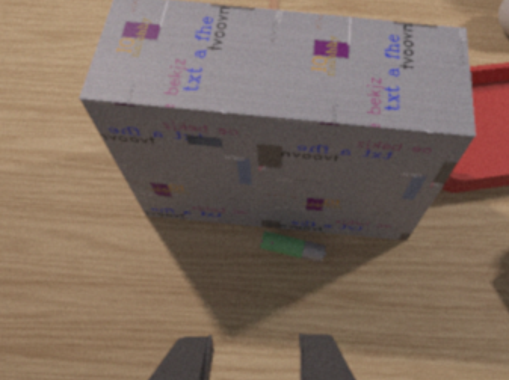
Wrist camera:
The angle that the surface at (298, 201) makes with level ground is 90°.
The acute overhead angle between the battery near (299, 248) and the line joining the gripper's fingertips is 14°.
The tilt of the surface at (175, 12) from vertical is 90°.
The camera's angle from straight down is 27°.
